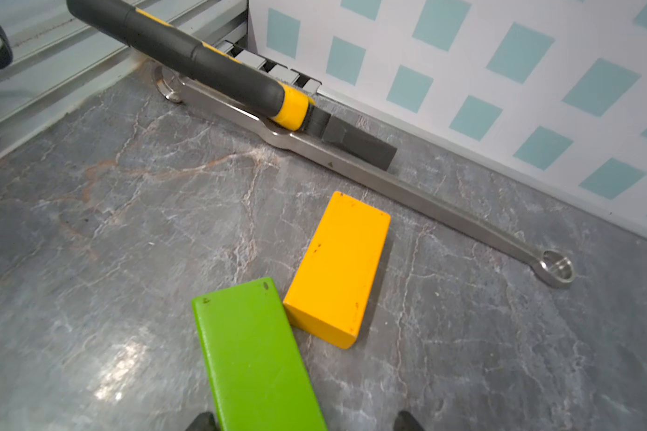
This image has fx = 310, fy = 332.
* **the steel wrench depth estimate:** 6.5 inches.
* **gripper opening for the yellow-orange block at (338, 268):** 1.1 inches.
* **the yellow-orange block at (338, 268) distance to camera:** 4.9 inches.
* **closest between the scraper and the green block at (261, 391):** The green block.
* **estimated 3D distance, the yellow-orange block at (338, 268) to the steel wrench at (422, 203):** 2.7 inches.
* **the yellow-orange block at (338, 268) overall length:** 2.4 inches.
